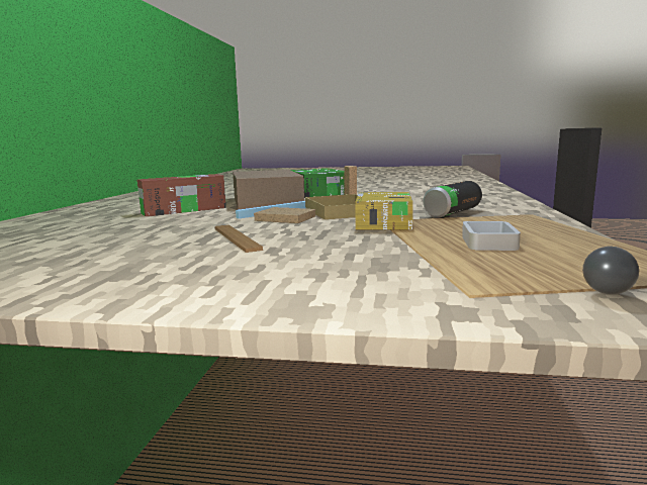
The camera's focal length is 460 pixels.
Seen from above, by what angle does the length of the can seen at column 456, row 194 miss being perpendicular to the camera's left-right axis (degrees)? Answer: 42
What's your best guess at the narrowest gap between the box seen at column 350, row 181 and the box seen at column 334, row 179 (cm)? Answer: 1.5
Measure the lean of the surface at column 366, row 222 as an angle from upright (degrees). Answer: 0
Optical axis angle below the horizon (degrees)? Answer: 13
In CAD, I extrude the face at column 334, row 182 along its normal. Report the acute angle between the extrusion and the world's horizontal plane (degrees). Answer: 0
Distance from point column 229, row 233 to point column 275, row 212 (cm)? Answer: 14.3
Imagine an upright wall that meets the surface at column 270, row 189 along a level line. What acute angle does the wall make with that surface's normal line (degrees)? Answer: 90
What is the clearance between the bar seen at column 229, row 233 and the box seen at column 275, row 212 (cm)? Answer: 6.9
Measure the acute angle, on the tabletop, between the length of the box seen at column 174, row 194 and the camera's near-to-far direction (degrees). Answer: 57
